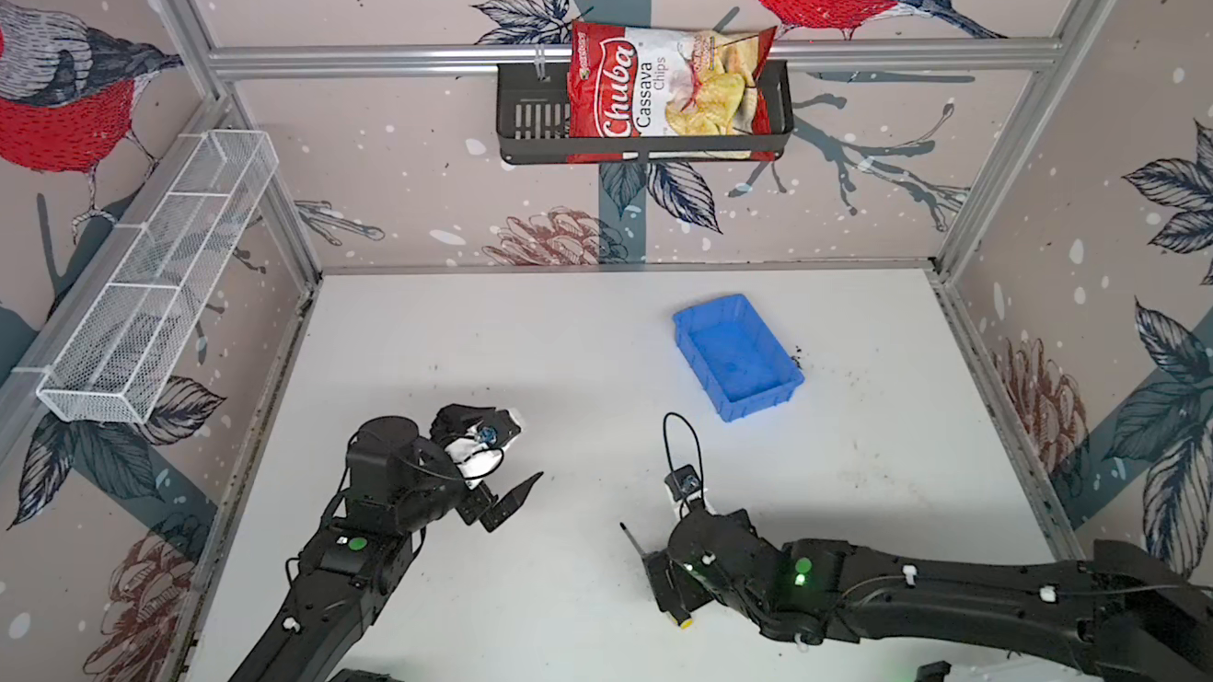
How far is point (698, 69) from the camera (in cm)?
87.4
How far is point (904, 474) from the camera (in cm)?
97.5
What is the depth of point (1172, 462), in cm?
79.0
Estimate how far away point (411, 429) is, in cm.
64.8
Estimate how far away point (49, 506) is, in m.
0.69
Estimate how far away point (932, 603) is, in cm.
51.5
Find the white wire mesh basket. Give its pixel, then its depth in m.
(111, 365), 0.708 m
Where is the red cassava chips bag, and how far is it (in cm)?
(623, 80), 89.2 cm
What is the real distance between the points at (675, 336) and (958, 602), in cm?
65.5
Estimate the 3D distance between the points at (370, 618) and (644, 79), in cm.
70.4
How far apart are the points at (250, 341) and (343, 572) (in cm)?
73.1
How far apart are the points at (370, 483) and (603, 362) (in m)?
0.53
